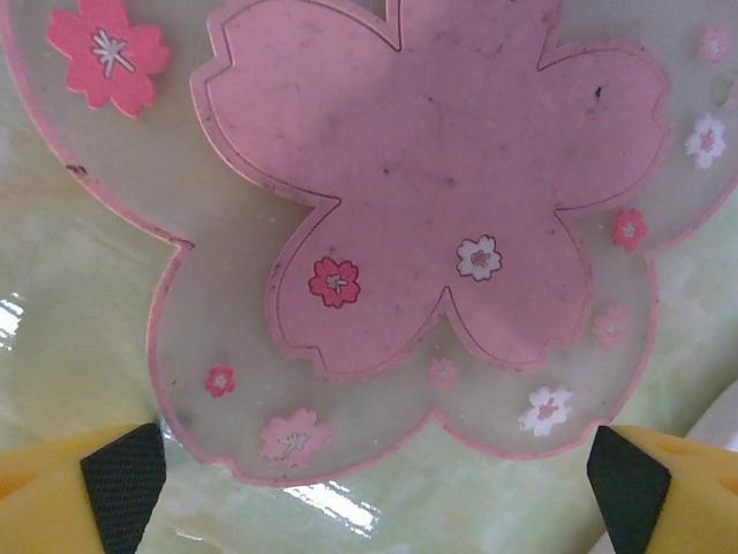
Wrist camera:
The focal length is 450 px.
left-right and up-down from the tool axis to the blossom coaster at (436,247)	Right: 0.013 metres, up: 0.030 metres.
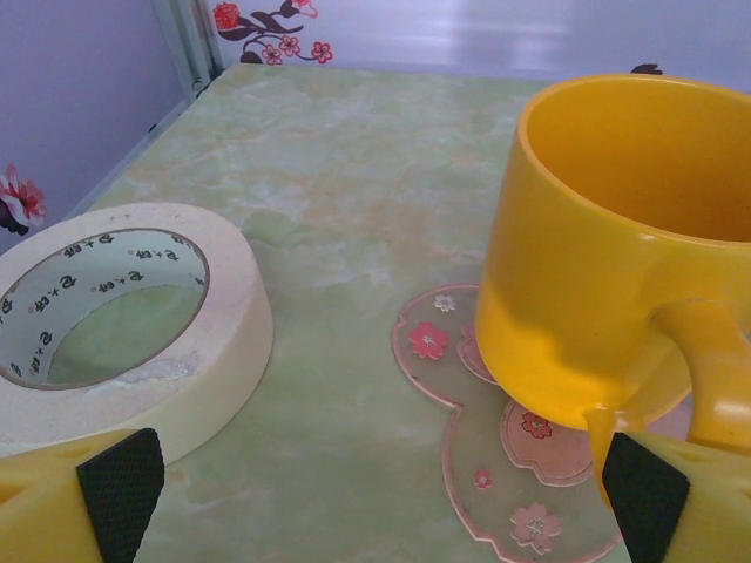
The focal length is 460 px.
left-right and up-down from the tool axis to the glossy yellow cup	Right: 0.056 metres, up: 0.013 metres.
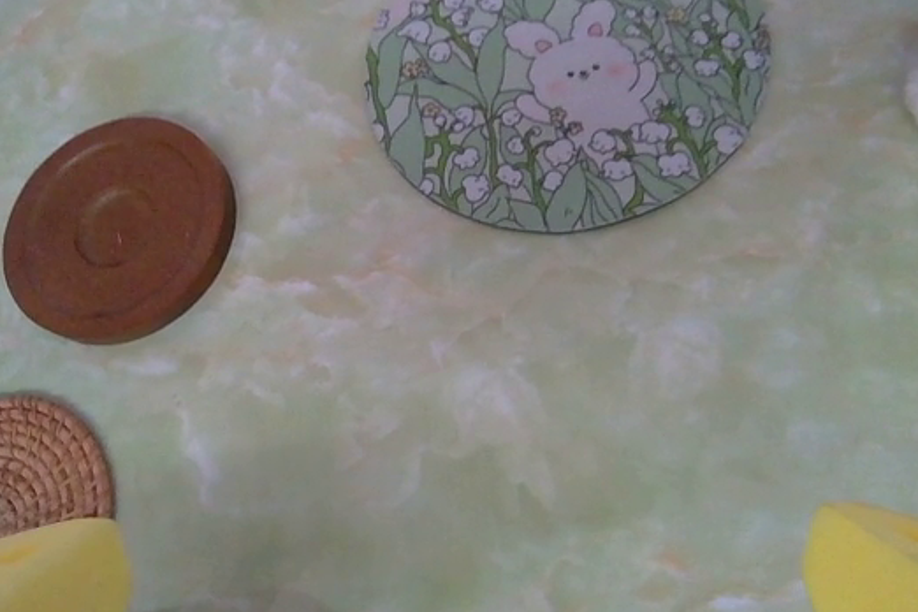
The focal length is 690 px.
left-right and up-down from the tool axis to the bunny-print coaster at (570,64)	Right: 0.052 metres, up: 0.029 metres.
